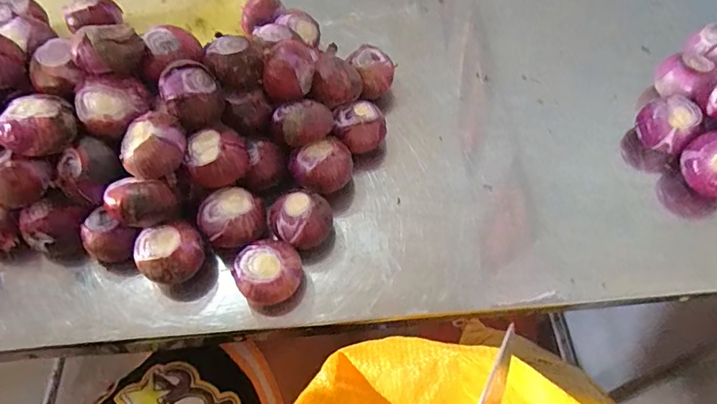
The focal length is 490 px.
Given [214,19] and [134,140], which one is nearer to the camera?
[134,140]

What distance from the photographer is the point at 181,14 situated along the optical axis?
22.93 inches

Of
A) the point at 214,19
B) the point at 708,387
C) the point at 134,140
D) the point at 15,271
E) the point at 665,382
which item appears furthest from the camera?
the point at 665,382

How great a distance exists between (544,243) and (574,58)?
0.241 meters

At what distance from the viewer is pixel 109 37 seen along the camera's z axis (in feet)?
1.305

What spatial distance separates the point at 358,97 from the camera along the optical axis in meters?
0.477

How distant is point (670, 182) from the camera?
46.7 centimetres

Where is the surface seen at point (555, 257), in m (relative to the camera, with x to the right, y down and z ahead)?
(0.168, 0.047, 0.418)

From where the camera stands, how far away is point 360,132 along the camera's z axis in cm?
46.3

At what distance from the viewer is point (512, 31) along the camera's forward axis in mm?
574

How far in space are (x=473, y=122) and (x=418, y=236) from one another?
0.465 feet

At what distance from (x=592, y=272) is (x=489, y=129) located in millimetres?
167

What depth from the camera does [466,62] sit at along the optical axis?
21.65 inches

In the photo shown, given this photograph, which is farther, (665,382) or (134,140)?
(665,382)

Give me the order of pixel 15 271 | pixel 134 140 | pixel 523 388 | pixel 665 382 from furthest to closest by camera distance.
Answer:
pixel 665 382 > pixel 15 271 > pixel 134 140 > pixel 523 388

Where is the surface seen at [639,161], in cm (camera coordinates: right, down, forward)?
(27.3, -3.9, 47.8)

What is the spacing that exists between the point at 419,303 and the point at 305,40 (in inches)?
12.07

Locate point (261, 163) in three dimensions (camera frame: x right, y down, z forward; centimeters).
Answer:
(-8.7, -3.5, 44.2)

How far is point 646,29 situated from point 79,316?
65.2 centimetres

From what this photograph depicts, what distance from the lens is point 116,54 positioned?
1.328 feet

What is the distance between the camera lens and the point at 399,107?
0.529 metres

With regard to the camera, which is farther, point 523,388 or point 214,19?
point 214,19

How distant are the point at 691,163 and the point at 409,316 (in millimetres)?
282
